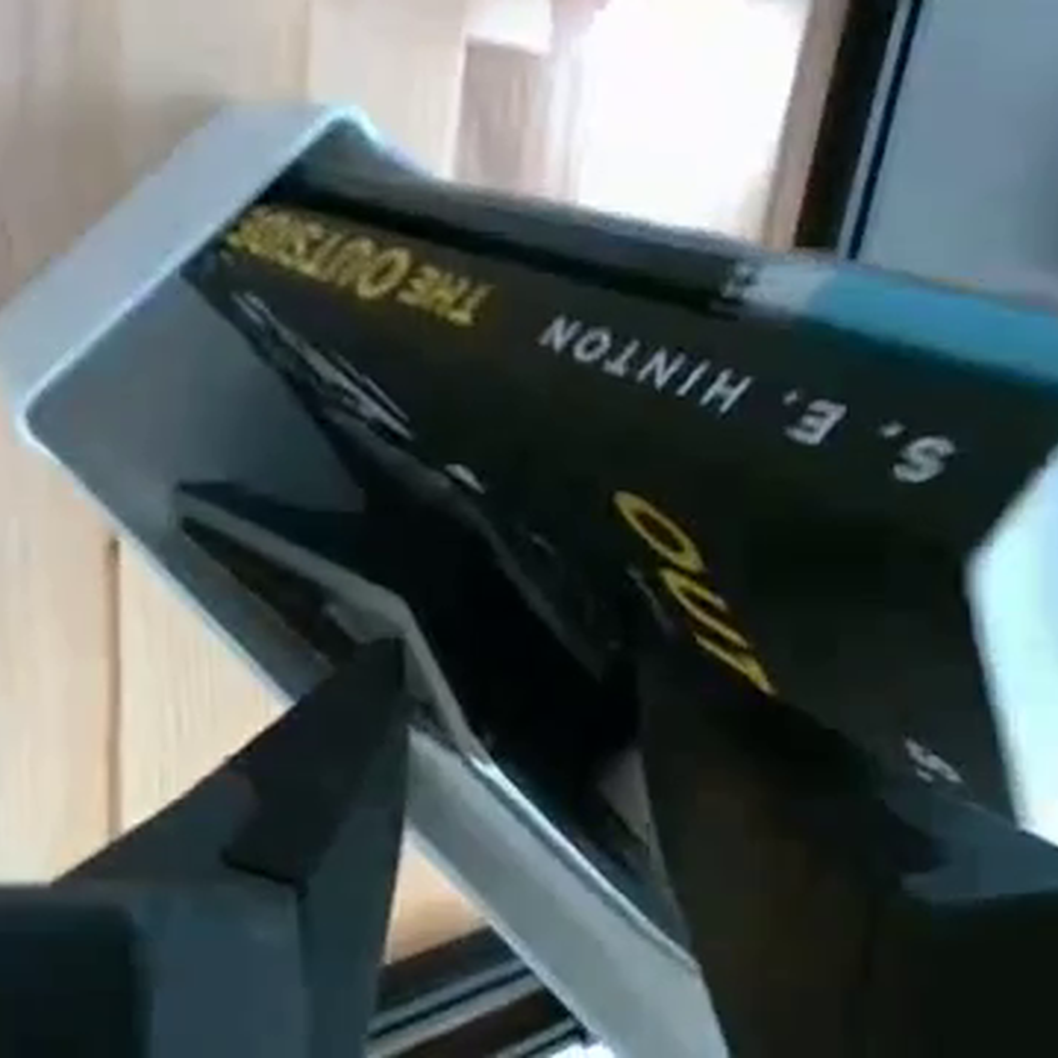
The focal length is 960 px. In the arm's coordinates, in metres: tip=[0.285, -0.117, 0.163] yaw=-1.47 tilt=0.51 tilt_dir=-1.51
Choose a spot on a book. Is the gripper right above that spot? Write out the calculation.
Book: pixel (700, 442)
Where the gripper would land: (174, 387)
Gap right in the picture ≈ 0.000 m
Gap up in the picture ≈ 0.035 m (measured parallel to the ground, though from here the point appears below the landing spot)
Picture right, in the arm's axes = (cos(yaw), sin(yaw)) = (cos(-1.47), sin(-1.47)) = (0.101, -0.995)
Picture up, in the arm's axes = (-sin(yaw), cos(yaw)) = (0.995, 0.101)
Move = gap right * picture right + gap up * picture up = 0.000 * (0.101, -0.995) + 0.035 * (0.995, 0.101) = (0.035, 0.004) m
Goal = tip + move = (0.285, -0.117) + (0.035, 0.004) = (0.320, -0.113) m
Distance to move = sqrt(0.035^2 + 0.004^2) = 0.035 m
Lined up (within 0.02 m)? 0.035 >= 0.02, so no
